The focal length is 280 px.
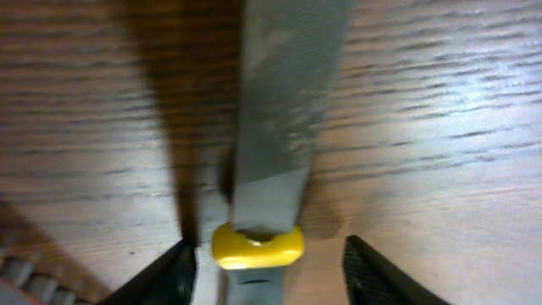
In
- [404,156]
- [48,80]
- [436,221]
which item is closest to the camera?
[48,80]

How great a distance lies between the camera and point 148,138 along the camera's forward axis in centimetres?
6.3

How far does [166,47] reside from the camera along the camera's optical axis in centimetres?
5.0

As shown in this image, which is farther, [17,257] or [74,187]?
[17,257]

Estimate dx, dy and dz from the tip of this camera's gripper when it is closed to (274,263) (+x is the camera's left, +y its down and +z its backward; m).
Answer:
(-0.002, -0.003, 0.018)

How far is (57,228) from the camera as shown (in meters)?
0.083

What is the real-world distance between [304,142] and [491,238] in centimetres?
9.9

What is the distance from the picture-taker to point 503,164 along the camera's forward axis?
3.11 inches

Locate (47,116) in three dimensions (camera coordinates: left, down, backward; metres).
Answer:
(0.048, -0.008, -0.058)

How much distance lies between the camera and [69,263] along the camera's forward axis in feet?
0.319

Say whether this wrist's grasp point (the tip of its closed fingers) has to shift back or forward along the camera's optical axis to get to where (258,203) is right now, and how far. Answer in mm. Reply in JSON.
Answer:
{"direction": "back", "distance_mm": 25}

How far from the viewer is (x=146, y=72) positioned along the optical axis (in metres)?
0.053

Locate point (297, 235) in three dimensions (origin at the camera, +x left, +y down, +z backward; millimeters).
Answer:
(-7, 24, -78)

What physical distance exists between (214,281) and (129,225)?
0.048m

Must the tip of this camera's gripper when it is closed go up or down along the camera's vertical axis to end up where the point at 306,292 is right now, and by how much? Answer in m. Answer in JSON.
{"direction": "down", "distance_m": 0.032}

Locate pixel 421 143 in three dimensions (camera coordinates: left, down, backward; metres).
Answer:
(-0.039, -0.003, -0.071)

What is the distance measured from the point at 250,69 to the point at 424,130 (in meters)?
0.047

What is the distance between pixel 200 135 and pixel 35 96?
0.108ft

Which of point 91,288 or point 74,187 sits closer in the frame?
point 74,187

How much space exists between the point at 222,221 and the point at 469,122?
0.241 feet

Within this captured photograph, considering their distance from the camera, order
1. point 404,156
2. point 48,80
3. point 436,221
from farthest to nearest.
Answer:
point 436,221, point 404,156, point 48,80

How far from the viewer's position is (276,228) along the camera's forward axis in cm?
7.5

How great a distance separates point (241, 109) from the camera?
0.056 m

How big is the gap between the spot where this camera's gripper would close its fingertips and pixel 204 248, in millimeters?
23

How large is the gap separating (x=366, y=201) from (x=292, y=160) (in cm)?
3.5

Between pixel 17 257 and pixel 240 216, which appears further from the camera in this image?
pixel 17 257

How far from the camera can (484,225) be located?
0.101 metres
